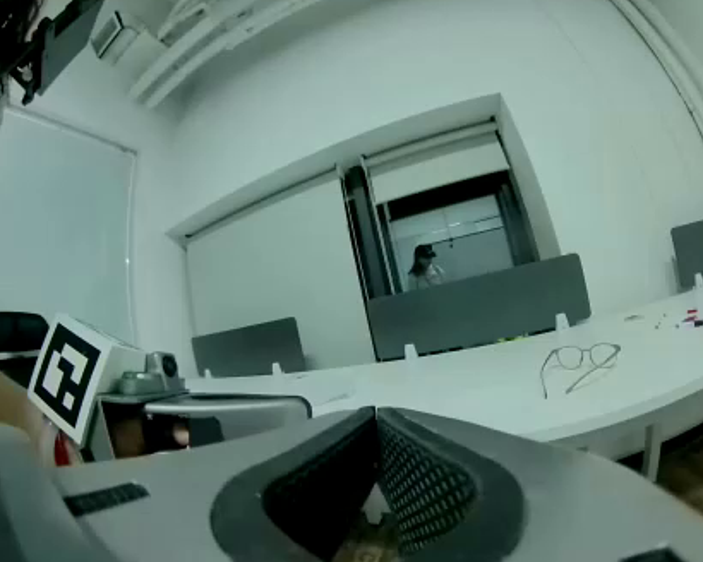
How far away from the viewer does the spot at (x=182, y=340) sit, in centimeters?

Close to 167.6 centimeters.

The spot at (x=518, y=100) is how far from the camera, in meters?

Roughly 0.895 meters.

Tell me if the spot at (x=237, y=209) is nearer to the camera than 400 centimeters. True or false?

True

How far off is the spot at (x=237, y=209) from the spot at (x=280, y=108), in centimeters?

Roughly 70.5 centimeters in a straight line.

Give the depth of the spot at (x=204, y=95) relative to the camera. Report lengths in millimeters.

That's 1754 millimeters.

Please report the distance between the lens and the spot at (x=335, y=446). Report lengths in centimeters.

Depth: 7.8 centimeters.

